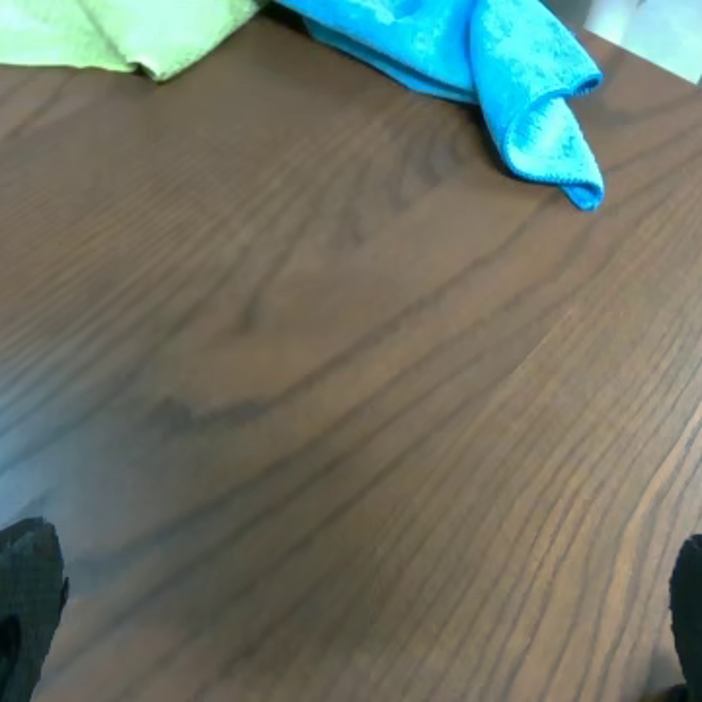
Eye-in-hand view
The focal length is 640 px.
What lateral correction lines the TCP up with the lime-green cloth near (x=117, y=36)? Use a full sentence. Lining my fingers up with the lime-green cloth near (x=117, y=36) takes a sideways move of 14.3 cm to the left.
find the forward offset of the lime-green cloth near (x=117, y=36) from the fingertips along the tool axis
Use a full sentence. The gripper's remaining advance to be level with the lime-green cloth near (x=117, y=36) is 32.6 cm.
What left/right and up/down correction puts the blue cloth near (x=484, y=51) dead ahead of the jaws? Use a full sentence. Depth aside, aligning with the blue cloth near (x=484, y=51) needs a move of 6.3 cm to the right and 7.6 cm up.
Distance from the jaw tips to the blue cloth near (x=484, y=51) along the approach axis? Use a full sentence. To be level with the blue cloth near (x=484, y=51), the gripper must still advance 31.1 cm.
